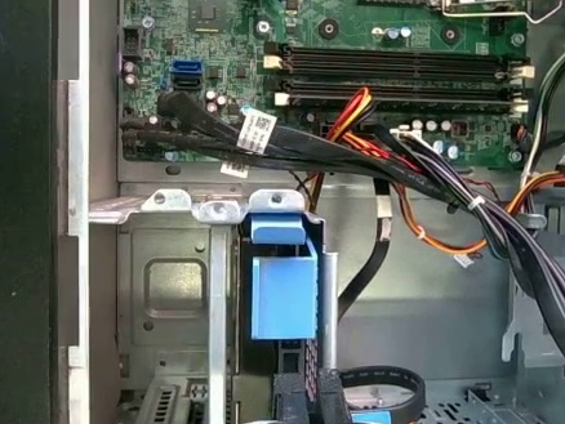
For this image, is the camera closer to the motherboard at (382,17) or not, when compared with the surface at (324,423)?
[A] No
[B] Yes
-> [A] No
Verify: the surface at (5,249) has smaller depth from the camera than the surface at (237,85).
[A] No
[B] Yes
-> [B] Yes
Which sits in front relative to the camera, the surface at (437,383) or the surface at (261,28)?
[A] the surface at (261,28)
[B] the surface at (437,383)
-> [A] the surface at (261,28)
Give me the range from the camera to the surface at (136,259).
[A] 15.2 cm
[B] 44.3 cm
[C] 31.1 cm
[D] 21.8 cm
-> [C] 31.1 cm
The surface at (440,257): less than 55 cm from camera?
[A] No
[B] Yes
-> [B] Yes
